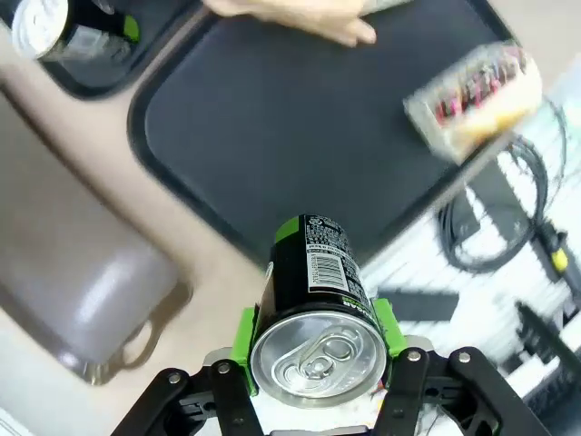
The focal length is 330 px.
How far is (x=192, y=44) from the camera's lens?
24.6cm

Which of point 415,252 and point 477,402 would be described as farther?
point 415,252

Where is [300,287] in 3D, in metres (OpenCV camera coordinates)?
(0.004, 0.027, 0.136)

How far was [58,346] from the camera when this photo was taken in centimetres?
37.4

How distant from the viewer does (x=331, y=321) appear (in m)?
0.12

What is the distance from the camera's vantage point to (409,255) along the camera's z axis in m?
0.49

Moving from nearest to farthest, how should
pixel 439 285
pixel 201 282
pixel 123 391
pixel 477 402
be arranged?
pixel 477 402, pixel 201 282, pixel 123 391, pixel 439 285

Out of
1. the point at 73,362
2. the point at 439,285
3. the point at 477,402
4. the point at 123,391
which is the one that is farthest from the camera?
the point at 439,285

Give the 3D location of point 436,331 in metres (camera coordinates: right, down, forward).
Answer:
(0.276, 0.207, 0.559)

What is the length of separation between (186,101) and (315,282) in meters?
0.21

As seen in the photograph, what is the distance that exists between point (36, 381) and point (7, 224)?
34.7cm

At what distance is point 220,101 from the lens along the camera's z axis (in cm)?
26.5

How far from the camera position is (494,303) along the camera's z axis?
0.54 m

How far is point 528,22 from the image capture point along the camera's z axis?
227 mm

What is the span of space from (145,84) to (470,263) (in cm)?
52.9

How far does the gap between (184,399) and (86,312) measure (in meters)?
0.34

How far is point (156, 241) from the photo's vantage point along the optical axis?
317 mm

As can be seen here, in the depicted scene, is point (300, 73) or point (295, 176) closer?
point (300, 73)

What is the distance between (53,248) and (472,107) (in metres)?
0.44

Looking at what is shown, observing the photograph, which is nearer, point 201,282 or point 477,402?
point 477,402

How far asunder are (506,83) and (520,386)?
723 millimetres

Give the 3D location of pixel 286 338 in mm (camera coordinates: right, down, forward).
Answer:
(-2, 44, 120)

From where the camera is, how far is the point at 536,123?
1.354 feet
